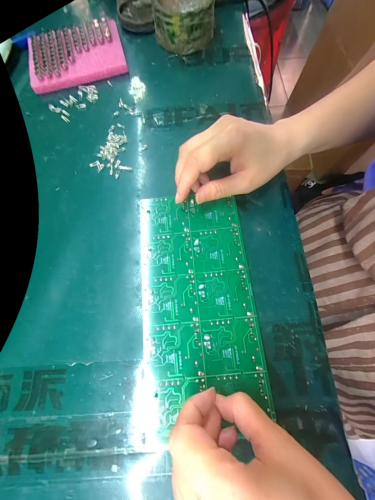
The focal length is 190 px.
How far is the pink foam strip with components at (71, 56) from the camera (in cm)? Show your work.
Endpoints: (28, 67), (121, 43)
Physical size ≈ 14.4 cm
Size in the image = √((121 - 28)² + (67 - 43)²) = 96 px
Distance = focal length × physical size / size in the image = 190 × 14.4 / 96 = 28.5 cm
